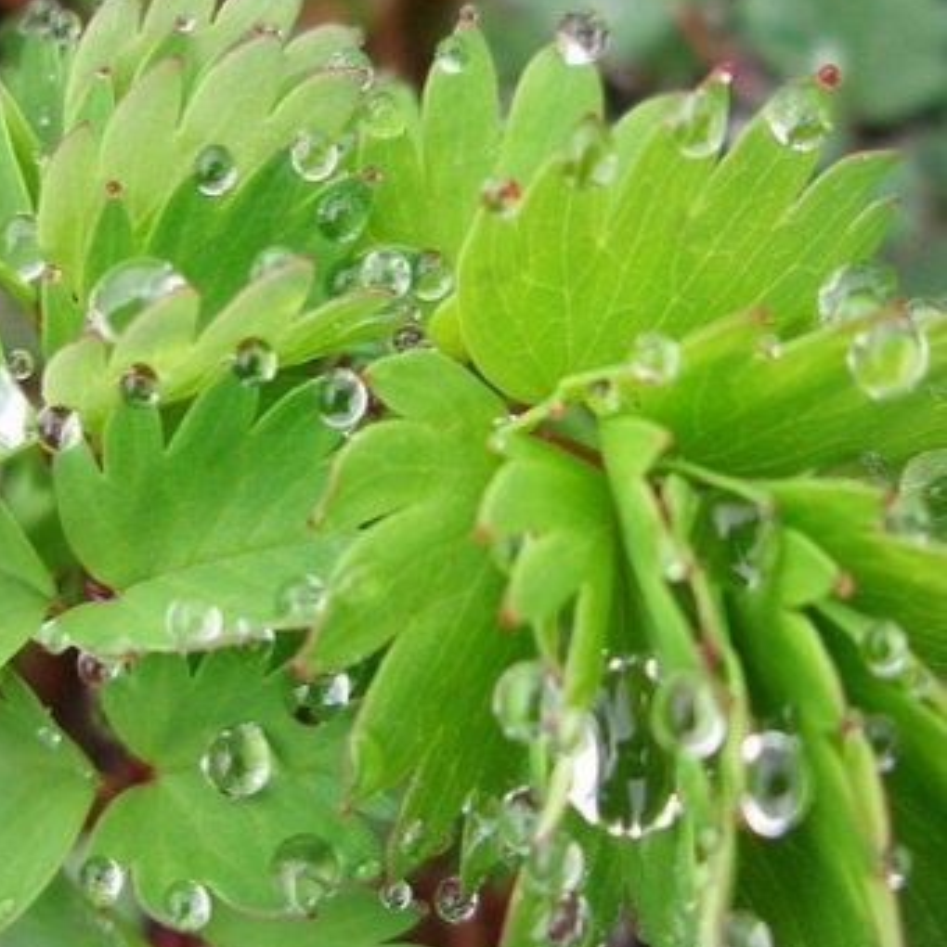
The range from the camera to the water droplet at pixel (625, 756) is 8.4 centimetres.
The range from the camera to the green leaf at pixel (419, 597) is 8.3 centimetres.
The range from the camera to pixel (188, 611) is 8.7 centimetres.
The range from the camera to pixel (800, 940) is 8.5 centimetres.
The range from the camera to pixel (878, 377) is 8.1 centimetres.
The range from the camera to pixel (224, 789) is 9.1 centimetres.
